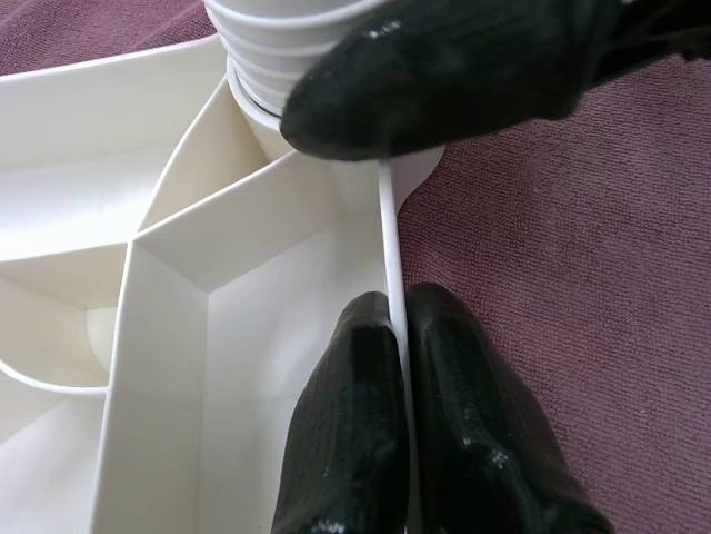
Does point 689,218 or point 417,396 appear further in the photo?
point 689,218

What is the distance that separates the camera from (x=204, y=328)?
0.148m

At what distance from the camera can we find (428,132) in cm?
8.2

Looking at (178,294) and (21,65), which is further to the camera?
(21,65)

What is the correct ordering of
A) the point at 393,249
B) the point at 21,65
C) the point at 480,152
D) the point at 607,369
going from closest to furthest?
the point at 393,249 < the point at 607,369 < the point at 480,152 < the point at 21,65

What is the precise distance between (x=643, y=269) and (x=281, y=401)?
0.364 feet

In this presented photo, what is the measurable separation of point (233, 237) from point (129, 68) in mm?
72

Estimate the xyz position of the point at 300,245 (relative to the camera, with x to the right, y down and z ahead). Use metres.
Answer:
(-0.019, -0.007, 0.149)

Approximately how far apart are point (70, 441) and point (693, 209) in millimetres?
205

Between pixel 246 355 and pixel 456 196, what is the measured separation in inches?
3.32

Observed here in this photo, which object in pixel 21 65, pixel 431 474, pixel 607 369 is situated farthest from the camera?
pixel 21 65

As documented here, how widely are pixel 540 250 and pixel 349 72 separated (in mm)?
86

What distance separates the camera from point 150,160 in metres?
0.182

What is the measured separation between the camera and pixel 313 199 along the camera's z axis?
132mm

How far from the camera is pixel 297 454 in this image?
61 millimetres

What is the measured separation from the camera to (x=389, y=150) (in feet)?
0.293

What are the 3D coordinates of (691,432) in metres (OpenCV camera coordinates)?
(0.082, 0.041, 0.110)

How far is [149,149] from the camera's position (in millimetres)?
184

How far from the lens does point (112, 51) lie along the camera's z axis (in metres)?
0.204

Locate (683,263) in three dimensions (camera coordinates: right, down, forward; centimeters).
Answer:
(9.1, -0.1, 12.5)

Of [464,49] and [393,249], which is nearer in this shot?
[464,49]

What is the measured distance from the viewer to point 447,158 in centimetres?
15.2
